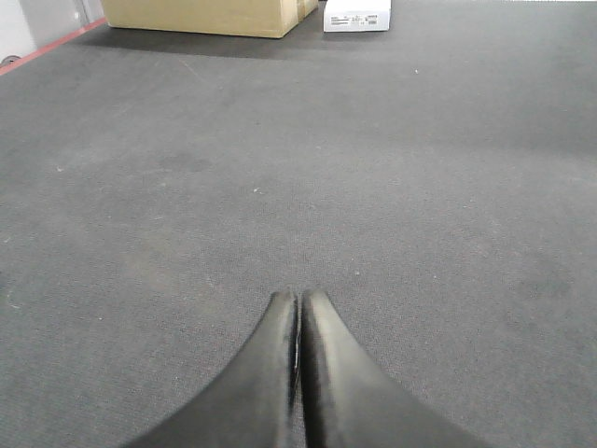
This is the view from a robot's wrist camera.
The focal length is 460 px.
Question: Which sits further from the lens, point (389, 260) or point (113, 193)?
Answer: point (113, 193)

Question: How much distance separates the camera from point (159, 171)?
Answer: 59.9cm

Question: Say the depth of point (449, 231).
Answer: 47.4cm

